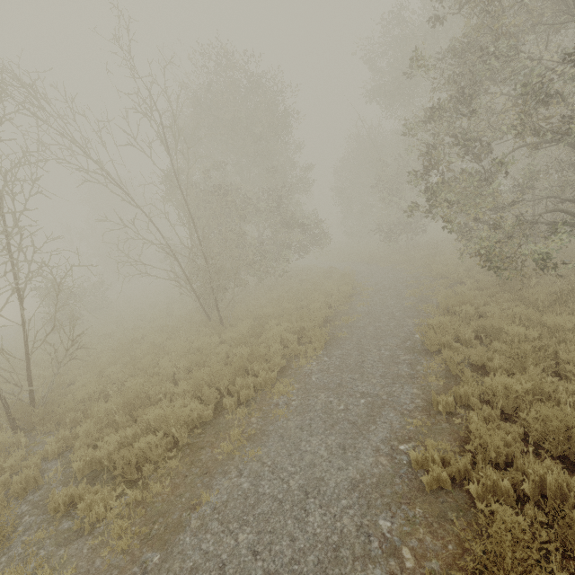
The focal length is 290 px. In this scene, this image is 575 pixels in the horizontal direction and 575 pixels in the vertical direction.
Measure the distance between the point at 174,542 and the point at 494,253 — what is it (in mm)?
10266

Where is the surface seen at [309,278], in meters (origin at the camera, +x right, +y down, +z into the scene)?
(1.41, -0.55, 18.38)

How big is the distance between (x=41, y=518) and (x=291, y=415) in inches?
171

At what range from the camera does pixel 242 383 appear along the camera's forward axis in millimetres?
7242

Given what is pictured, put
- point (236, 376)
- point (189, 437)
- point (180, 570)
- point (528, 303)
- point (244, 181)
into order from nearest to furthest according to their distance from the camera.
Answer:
point (180, 570) → point (189, 437) → point (236, 376) → point (528, 303) → point (244, 181)

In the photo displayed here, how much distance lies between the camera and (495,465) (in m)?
4.14

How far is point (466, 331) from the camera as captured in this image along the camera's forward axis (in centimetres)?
780

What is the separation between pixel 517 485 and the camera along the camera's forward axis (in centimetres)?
364

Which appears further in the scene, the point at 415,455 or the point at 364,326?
the point at 364,326

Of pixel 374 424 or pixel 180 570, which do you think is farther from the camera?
pixel 374 424

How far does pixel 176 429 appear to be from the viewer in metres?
6.08

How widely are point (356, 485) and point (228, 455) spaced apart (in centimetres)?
236

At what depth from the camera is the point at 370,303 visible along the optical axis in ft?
41.6

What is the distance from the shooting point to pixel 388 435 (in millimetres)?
5070

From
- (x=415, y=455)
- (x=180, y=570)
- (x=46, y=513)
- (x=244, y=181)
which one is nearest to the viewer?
(x=180, y=570)

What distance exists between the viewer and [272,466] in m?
4.87

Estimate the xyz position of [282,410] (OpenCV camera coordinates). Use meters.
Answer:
(-0.11, 2.71, 6.35)

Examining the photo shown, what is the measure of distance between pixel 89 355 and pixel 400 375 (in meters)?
12.3

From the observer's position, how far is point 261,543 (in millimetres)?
3701

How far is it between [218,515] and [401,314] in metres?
8.59

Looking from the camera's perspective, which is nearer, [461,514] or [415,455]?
[461,514]

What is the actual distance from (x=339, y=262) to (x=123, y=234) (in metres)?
26.4

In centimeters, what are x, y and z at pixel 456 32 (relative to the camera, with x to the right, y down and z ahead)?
(1012, -1521, 1717)
